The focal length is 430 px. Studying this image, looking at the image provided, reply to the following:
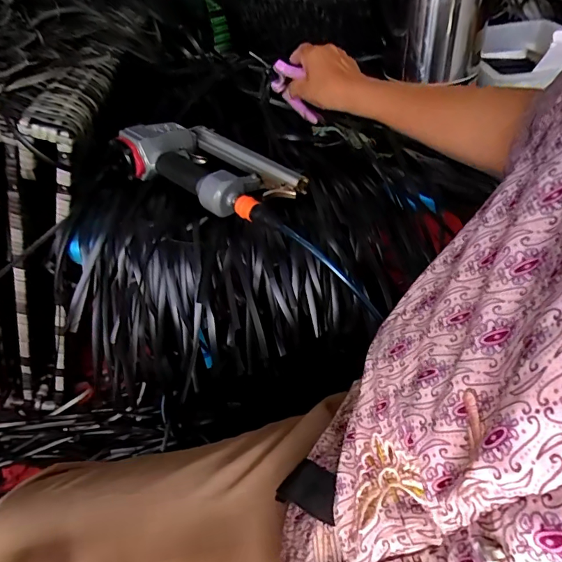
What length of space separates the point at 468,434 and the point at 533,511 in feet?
0.139

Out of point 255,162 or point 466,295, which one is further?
point 255,162

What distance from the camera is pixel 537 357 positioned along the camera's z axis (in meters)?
0.145

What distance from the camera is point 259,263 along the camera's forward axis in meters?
0.549

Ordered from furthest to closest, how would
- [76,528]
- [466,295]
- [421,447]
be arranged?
[76,528]
[466,295]
[421,447]

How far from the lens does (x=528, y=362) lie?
0.149m

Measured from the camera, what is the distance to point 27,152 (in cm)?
54.5

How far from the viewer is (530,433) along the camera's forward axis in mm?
140

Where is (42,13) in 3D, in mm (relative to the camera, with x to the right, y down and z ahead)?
(-467, -524, 834)

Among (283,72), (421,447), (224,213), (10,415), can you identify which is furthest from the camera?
(10,415)

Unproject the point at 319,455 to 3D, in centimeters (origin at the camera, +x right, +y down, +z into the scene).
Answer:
(3.2, 14.5, 35.4)

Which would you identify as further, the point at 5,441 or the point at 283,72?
the point at 5,441

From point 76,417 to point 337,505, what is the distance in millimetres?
860

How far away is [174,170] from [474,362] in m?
0.479

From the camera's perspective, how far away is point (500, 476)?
0.146m

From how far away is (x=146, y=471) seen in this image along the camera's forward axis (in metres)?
0.392

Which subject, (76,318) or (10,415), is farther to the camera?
(10,415)

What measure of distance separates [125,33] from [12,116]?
363 millimetres

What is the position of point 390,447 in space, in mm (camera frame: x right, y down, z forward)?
(59, 90, 230)

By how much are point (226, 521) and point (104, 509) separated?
10.2 centimetres

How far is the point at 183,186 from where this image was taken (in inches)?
22.57

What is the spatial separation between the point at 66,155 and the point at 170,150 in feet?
0.439

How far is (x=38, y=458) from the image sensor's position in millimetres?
894
